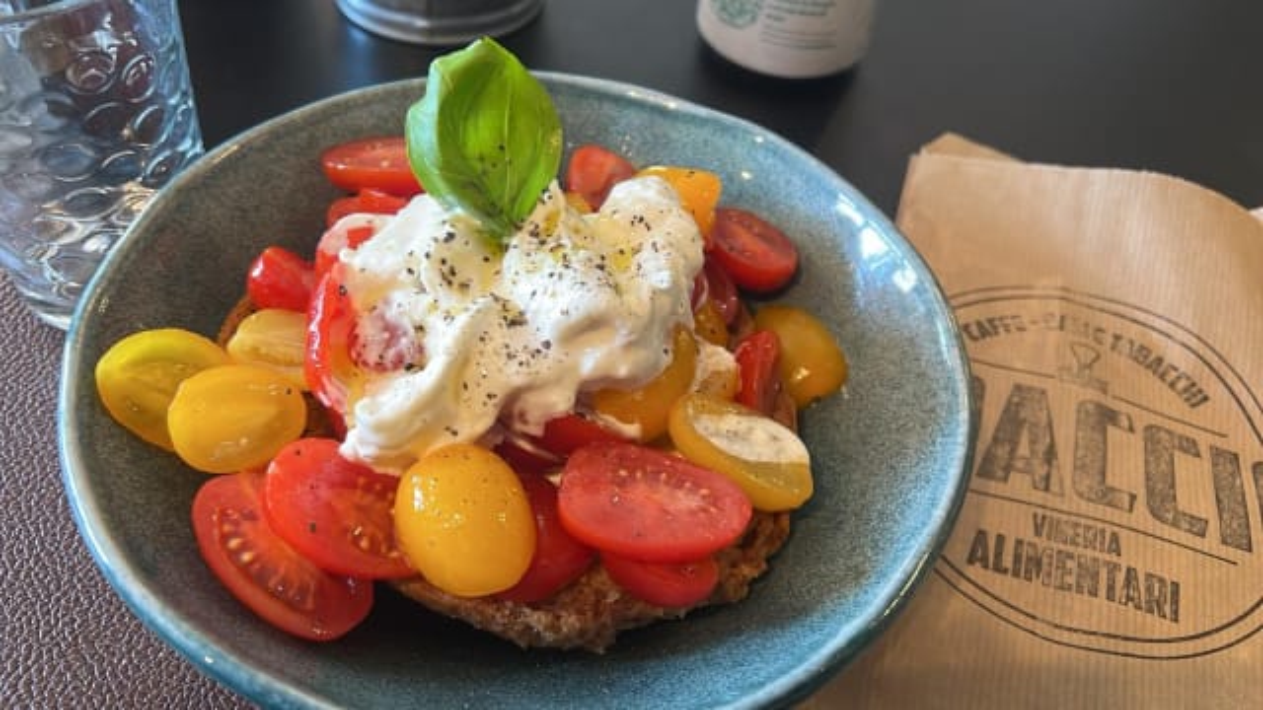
Prompt: Quick sanity check: the basil sprig more than 480 millimetres out from the camera?
Response: No.

Prompt: Tell me which of the spot at pixel x=1246, y=553 and the food in bowl is more distant from the lens.
Response: The spot at pixel x=1246, y=553.

Prompt: Find the depth of the red cherry tomato @ x=648, y=503. In mm, please. No need to be exact. Don't use digits.
Response: Three hundred thirty-four millimetres.

Prompt: Tell me how far into the scene the yellow cherry tomato @ x=464, y=521 sits, measured from the camera. In mm, please. No need to be exact. Don't use digits.
Response: Three hundred twenty millimetres.

Prompt: does the spot at pixel x=285, y=598 sit closer to the lens than the spot at pixel x=1187, y=334 does
Response: Yes.

Prompt: What's the camera depth reading for the stracciatella cheese @ x=512, y=316 in mm? No need to be exact. Don't use digits.
Response: Three hundred forty-two millimetres.

Prompt: What's the straight distance from the yellow cherry tomato @ x=464, y=521 over to the food in bowl @ x=502, y=391 in mm? No need to be exact. Don't use digits.
Response: Thirty millimetres.

